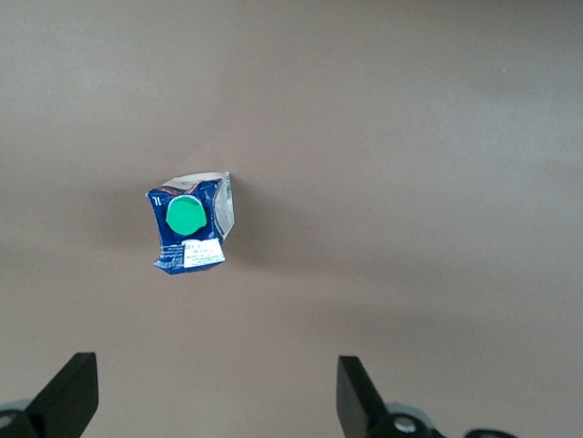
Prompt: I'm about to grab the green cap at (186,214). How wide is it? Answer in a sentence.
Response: I'd put it at 3.3 centimeters.

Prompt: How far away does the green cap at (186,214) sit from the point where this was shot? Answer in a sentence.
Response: The camera is 34.9 centimeters from the green cap at (186,214).

